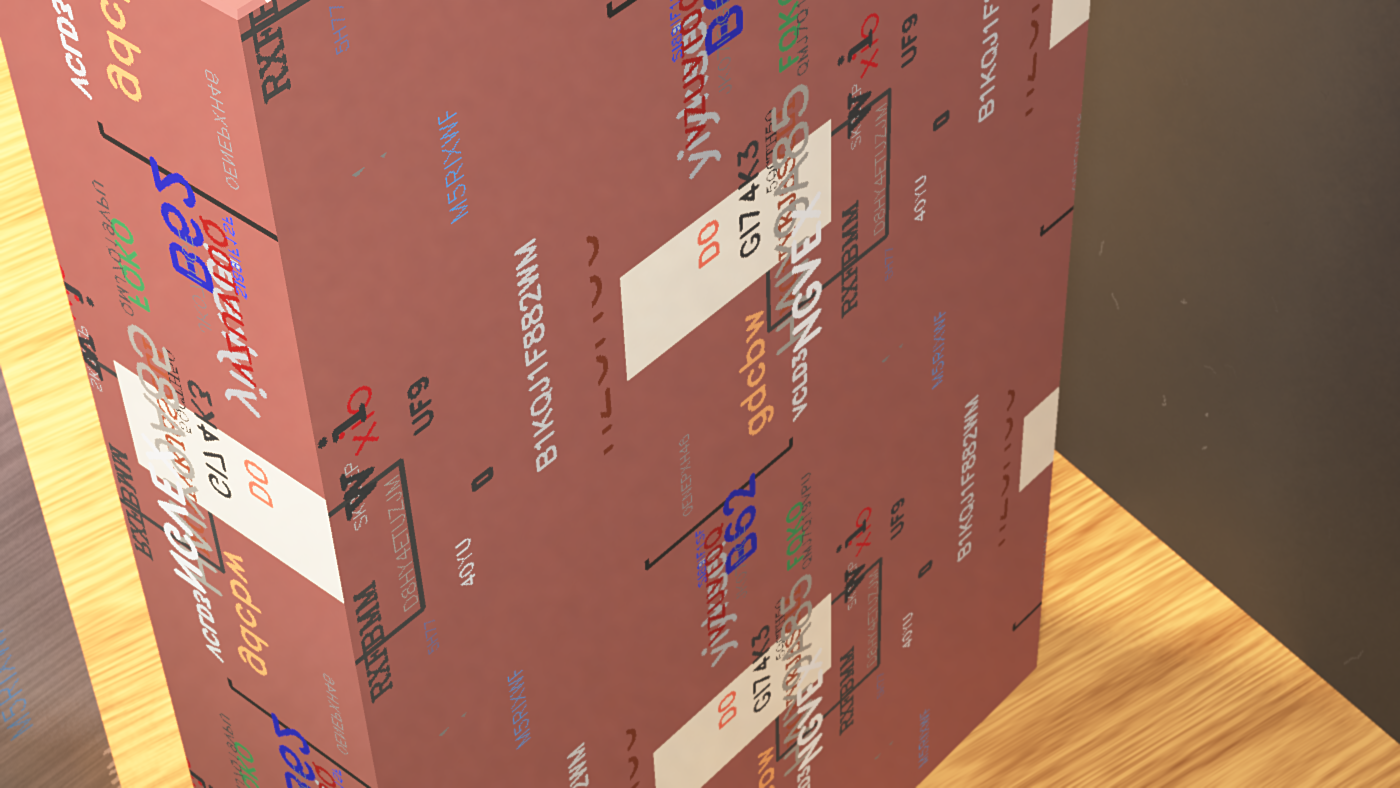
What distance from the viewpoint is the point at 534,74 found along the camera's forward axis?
1.224 ft

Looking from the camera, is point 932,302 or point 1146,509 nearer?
point 932,302

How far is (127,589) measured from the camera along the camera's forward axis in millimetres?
648

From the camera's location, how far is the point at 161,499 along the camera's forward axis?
419 millimetres

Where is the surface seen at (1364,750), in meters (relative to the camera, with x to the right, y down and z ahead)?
(0.149, 0.080, 0.600)

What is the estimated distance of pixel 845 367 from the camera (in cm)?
48.2

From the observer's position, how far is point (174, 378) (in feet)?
1.284

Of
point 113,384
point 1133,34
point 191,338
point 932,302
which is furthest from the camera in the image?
point 1133,34

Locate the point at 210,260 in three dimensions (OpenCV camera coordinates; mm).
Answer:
(-66, -18, 363)

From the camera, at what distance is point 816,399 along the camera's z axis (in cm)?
47.9

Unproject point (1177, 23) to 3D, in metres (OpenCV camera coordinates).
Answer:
(0.099, -0.077, 0.558)

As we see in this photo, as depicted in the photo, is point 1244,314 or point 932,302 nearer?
point 932,302

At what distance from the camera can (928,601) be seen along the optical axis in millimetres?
556

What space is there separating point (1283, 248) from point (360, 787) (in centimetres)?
23.9

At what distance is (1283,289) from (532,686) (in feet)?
0.673

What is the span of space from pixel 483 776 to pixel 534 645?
2.5 centimetres

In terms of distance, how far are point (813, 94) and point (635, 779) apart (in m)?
0.135

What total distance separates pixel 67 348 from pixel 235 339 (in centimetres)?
35.8

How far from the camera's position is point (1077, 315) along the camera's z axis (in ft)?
2.092

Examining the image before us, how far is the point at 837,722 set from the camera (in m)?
0.547

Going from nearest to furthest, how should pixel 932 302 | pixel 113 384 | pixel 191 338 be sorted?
1. pixel 191 338
2. pixel 113 384
3. pixel 932 302

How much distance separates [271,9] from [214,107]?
0.061 ft
